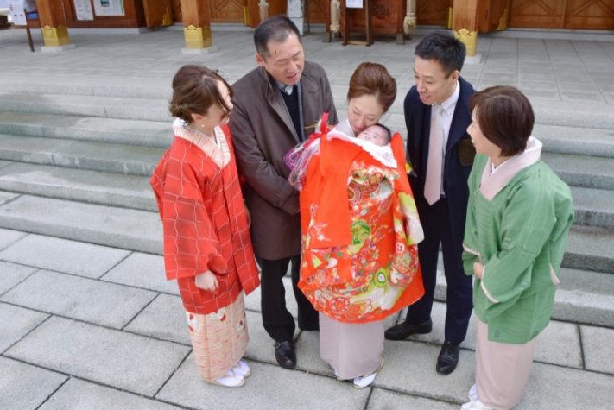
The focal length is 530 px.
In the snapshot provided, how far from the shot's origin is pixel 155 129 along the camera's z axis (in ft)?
18.5

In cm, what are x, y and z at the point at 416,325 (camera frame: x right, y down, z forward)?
(65, 72, 308)

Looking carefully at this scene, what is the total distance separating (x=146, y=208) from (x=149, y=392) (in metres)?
2.17

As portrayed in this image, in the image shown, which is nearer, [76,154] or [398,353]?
[398,353]

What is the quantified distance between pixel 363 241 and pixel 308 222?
0.90 feet

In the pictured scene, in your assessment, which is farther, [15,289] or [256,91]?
[15,289]

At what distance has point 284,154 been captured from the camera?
8.36ft

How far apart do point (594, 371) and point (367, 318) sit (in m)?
1.31

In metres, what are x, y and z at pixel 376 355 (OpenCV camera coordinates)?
(0.37, 0.79, 2.76)

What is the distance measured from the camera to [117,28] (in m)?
11.7

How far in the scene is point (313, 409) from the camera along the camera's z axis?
2.63m

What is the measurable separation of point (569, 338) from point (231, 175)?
216 cm

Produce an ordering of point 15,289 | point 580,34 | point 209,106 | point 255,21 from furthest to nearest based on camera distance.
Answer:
1. point 255,21
2. point 580,34
3. point 15,289
4. point 209,106

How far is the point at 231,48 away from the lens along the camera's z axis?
29.9 ft

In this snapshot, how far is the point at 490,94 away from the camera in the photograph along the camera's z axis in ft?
6.38

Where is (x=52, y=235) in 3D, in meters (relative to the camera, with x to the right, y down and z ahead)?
(-2.15, 0.26, 4.58)

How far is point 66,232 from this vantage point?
451cm

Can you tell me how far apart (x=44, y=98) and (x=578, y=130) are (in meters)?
6.03

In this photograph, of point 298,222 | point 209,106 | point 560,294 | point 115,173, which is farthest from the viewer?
point 115,173

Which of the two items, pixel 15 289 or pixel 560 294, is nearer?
pixel 560 294

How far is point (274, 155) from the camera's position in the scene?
99.7 inches

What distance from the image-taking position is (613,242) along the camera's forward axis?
138 inches

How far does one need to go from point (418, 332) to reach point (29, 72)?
7197mm
